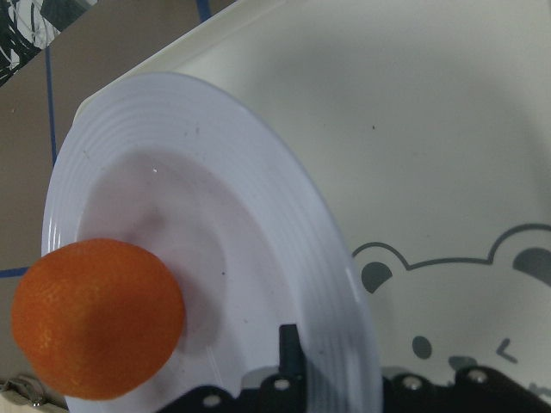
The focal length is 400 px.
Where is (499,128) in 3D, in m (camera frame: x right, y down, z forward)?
(0.094, -0.033, 0.169)

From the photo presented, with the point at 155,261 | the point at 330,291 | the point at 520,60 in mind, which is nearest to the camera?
the point at 330,291

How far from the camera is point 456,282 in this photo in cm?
17.9

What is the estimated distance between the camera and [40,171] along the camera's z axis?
440 mm

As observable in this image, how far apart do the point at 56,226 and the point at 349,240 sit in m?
0.160

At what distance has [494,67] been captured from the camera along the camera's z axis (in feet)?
0.558

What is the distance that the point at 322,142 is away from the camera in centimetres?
22.1

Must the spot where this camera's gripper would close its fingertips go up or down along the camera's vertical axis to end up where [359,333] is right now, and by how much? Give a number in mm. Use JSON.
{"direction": "up", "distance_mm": 23}

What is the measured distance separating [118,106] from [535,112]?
0.170m

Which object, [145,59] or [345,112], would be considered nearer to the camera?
[345,112]

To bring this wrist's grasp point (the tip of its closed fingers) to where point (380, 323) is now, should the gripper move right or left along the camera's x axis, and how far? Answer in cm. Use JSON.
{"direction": "right", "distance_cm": 4.0}

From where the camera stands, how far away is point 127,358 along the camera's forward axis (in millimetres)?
172

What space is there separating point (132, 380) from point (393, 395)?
0.386 ft

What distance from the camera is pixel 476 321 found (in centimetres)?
17.4

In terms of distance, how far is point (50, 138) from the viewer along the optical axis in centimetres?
42.4

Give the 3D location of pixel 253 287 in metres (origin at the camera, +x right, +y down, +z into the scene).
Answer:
(-0.010, 0.035, 0.170)

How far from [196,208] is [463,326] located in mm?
129

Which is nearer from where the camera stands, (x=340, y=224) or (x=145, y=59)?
(x=340, y=224)

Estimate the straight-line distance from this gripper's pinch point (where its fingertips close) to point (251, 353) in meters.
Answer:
0.030

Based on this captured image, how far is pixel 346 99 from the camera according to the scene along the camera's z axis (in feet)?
0.695

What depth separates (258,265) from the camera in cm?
16.5

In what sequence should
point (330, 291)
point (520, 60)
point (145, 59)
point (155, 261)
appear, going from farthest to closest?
1. point (145, 59)
2. point (155, 261)
3. point (520, 60)
4. point (330, 291)

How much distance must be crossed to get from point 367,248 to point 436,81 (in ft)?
0.283

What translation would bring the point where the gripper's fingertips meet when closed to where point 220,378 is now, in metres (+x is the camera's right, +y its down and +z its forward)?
(-0.038, 0.023, 0.029)

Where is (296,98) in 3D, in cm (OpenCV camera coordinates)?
(1.1, -6.2, 23.1)

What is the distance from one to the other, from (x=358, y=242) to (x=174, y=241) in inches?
3.67

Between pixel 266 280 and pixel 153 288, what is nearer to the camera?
pixel 266 280
